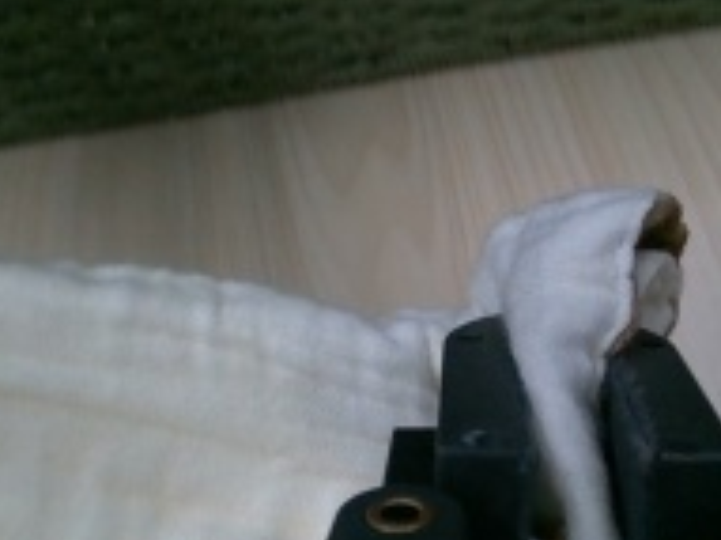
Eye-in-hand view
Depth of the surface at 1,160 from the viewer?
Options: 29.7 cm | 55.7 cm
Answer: 29.7 cm
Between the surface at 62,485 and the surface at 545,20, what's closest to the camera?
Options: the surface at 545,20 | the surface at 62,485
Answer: the surface at 62,485
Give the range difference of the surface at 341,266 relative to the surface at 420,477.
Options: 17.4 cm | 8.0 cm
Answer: 17.4 cm
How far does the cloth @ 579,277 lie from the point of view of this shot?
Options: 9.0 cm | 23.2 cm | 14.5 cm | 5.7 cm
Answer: 9.0 cm
